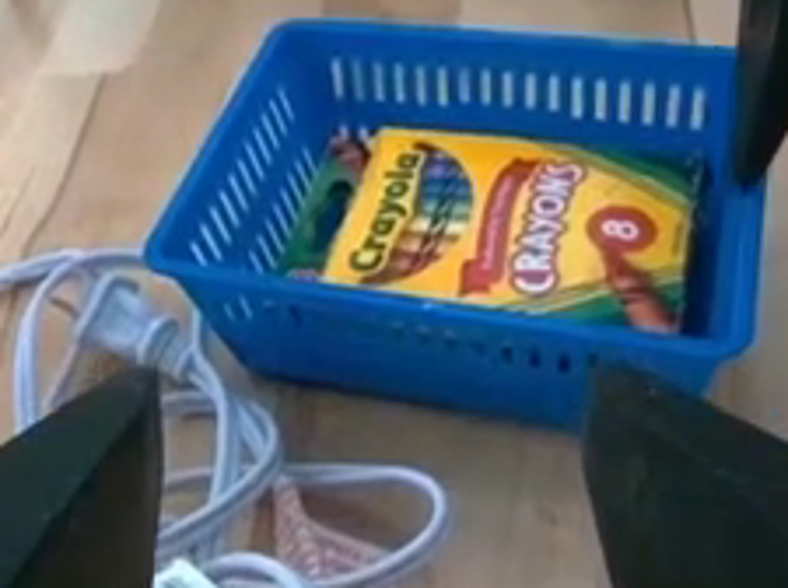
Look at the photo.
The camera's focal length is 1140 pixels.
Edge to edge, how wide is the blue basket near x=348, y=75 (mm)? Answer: 150 millimeters
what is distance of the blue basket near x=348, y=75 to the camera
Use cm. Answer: 36.7 centimeters
